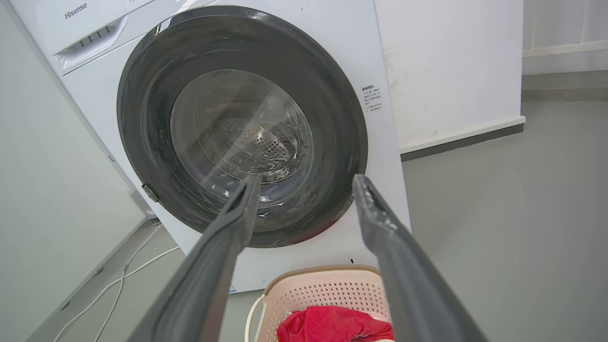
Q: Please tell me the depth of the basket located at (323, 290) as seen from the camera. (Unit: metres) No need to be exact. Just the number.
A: 0.59
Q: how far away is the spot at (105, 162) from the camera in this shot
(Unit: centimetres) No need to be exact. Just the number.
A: 123
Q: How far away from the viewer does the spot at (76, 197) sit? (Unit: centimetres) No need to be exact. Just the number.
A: 106
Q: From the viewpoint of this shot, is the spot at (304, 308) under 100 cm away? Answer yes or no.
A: Yes.
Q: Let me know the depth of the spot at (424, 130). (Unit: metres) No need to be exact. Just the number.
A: 1.05
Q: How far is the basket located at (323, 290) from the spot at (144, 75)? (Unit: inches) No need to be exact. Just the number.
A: 24
